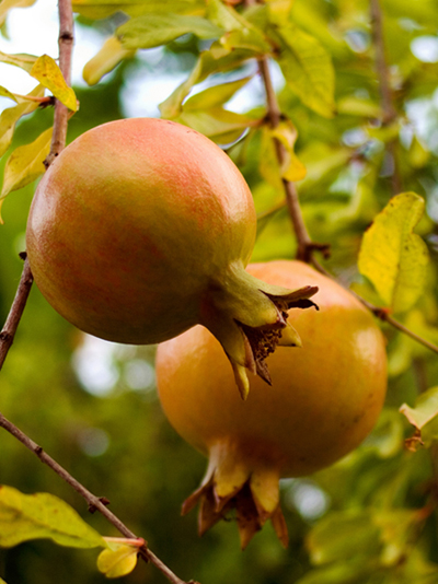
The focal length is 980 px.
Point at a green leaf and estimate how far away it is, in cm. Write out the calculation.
Pixel: (395, 253)
Endpoints: (394, 311), (398, 195)
Apparent size = √((398 − 394)² + (311 − 195)²) = 116 px
Real size ≈ 5.2 cm
Depth = focal length × real size ÷ apparent size = 980 × 5.2 ÷ 116 = 43.9 cm
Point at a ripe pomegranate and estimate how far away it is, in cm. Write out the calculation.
Pixel: (156, 243)
Endpoints: (53, 164), (298, 341)
Apparent size = √((298 − 53)² + (341 − 164)²) = 302 px
Real size ≈ 10.3 cm
Depth = focal length × real size ÷ apparent size = 980 × 10.3 ÷ 302 = 33.4 cm
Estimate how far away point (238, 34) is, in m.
0.447
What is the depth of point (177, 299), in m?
0.342
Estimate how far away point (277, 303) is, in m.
0.355
